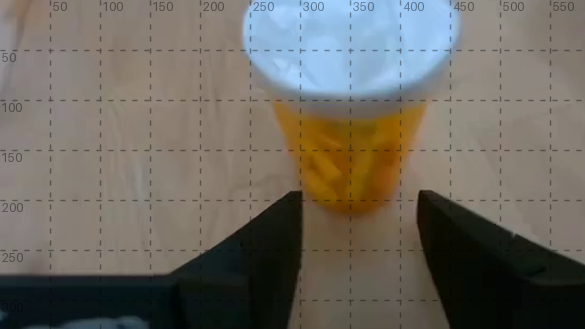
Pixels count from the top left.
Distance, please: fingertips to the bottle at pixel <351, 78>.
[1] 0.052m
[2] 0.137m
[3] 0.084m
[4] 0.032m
1
